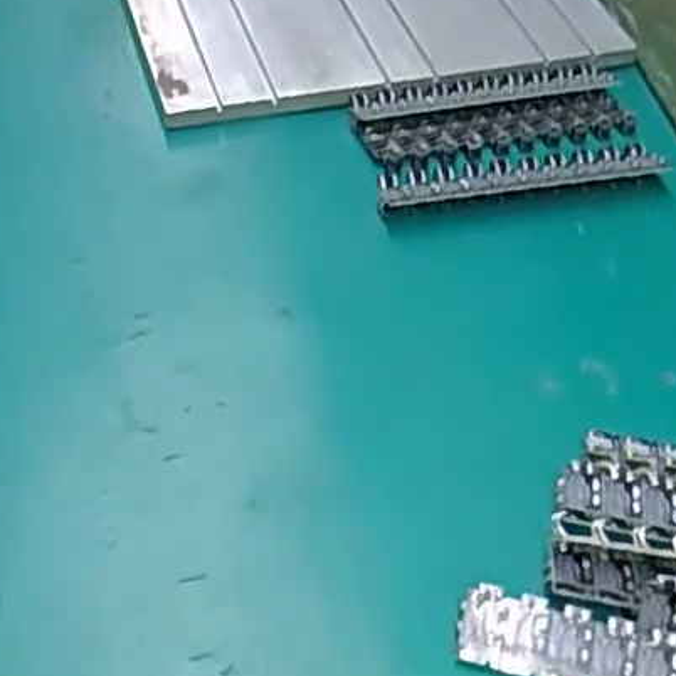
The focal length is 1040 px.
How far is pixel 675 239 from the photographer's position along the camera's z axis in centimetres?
37.2

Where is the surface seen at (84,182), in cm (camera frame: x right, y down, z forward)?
(-9.1, -5.6, 37.0)

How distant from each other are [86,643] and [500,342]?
6.24 inches

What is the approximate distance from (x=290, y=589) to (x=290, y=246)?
126mm

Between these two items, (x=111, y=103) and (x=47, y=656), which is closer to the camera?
(x=47, y=656)

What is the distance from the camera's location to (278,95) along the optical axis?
0.40 m

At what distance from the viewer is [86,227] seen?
35.8 cm

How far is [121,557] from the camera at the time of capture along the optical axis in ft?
0.90

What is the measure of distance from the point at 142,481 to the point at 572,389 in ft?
0.45

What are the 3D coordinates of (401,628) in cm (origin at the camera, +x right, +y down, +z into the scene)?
(1.6, 7.5, 27.2)

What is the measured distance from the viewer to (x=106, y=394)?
309 millimetres

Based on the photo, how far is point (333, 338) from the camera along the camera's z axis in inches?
13.12

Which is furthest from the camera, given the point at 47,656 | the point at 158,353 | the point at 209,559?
the point at 158,353

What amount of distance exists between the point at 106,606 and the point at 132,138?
0.19 m

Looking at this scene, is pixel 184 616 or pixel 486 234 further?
pixel 486 234

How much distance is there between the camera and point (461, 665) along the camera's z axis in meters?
0.27

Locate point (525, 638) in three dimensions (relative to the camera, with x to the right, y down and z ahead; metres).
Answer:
(0.047, 0.076, 0.265)

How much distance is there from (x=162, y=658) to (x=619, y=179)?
0.792ft

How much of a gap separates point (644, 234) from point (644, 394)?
7.2 centimetres

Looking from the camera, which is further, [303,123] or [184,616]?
[303,123]

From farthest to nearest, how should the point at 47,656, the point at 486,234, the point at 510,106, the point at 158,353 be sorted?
the point at 510,106 > the point at 486,234 > the point at 158,353 > the point at 47,656

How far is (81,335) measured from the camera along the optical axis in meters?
0.32

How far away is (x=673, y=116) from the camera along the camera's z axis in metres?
0.42
